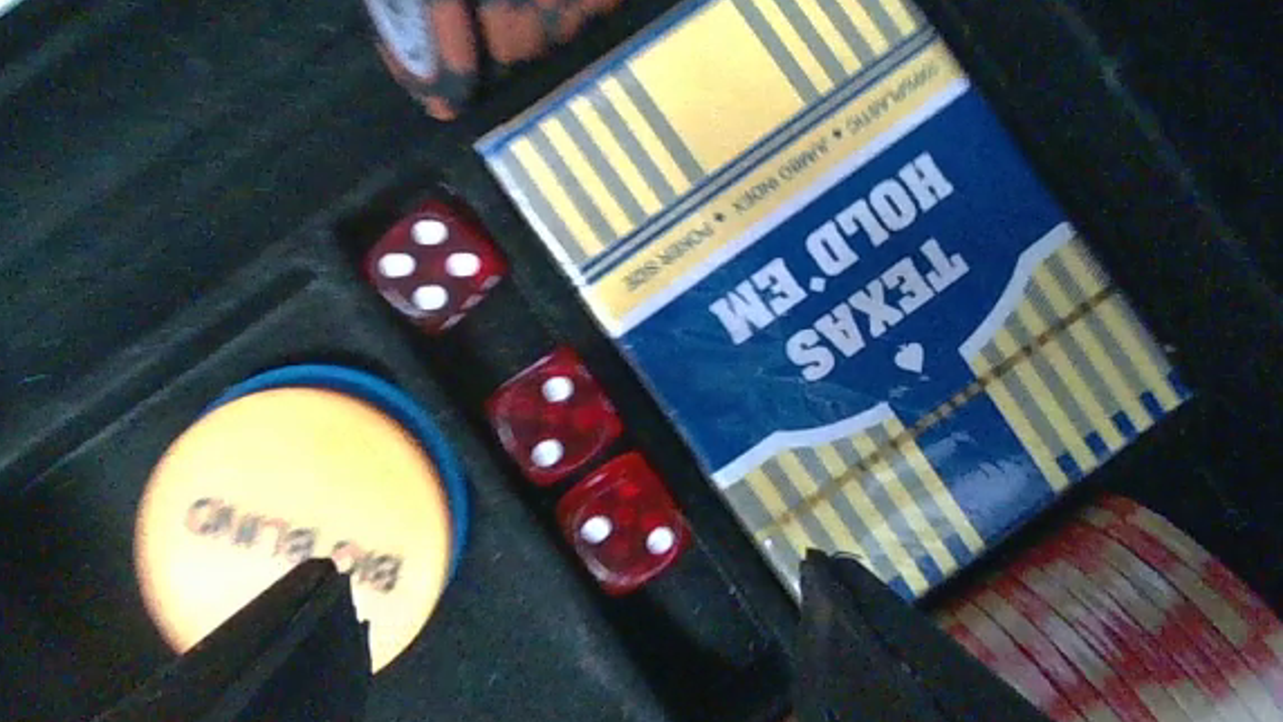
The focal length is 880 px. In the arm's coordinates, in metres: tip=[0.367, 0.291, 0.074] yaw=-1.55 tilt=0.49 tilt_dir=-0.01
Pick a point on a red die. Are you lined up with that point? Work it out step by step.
Red die: pixel (622, 523)
Going straight down, the gripper lands at: (573, 527)
Offset right in the picture: about 0.008 m
Offset up in the picture: about 0.001 m
Picture right, in the arm's axes = (cos(yaw), sin(yaw)) = (cos(-1.55), sin(-1.55)) = (0.021, -1.000)
Picture up, in the arm's axes = (-sin(yaw), cos(yaw)) = (1.000, 0.021)
Move = offset right * picture right + offset up * picture up = 0.008 * (0.021, -1.000) + 0.001 * (1.000, 0.021) = (0.001, -0.008) m
Target = tip + move = (0.367, 0.291) + (0.001, -0.008) = (0.368, 0.283) m
Length of the move = sqrt(0.001^2 + (-0.008)^2) = 0.008 m
Lined up (within 0.02 m)? 0.008 < 0.02, so yes
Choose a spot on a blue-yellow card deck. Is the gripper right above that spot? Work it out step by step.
Blue-yellow card deck: pixel (781, 198)
Going straight down, the gripper lands at: (573, 527)
Offset right in the picture: about 0.030 m
Offset up in the picture: about 0.048 m
Picture right, in the arm's axes = (cos(yaw), sin(yaw)) = (cos(-1.55), sin(-1.55)) = (0.021, -1.000)
Picture up, in the arm's axes = (-sin(yaw), cos(yaw)) = (1.000, 0.021)
Move = offset right * picture right + offset up * picture up = 0.030 * (0.021, -1.000) + 0.048 * (1.000, 0.021) = (0.049, -0.029) m
Target = tip + move = (0.367, 0.291) + (0.049, -0.029) = (0.416, 0.262) m
Length of the move = sqrt(0.049^2 + (-0.029)^2) = 0.057 m
Lined up (within 0.02 m)? 0.057 >= 0.02, so no
